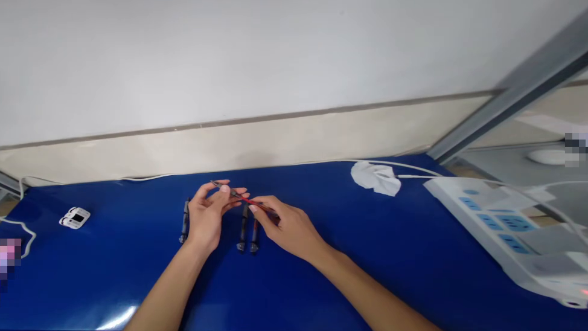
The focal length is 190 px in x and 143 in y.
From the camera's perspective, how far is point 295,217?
34.4 centimetres

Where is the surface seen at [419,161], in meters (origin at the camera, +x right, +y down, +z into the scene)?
(0.282, -0.013, 0.680)

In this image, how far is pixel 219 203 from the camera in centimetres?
32.1

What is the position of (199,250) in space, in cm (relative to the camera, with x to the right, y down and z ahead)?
(-13.9, 18.0, 27.9)

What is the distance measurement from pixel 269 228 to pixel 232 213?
0.334ft

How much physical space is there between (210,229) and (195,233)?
2.7 centimetres

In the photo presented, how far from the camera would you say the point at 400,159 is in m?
0.667

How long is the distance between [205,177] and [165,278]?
30.8cm

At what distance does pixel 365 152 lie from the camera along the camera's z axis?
608 millimetres

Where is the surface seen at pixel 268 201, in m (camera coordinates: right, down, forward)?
(-0.042, 0.084, 0.362)

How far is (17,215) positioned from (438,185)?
1013 mm

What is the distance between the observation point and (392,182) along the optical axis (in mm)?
513

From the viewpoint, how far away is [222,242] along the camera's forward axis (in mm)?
354

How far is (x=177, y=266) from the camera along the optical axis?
0.257 metres

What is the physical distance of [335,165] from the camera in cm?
58.5

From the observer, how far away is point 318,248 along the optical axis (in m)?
0.343
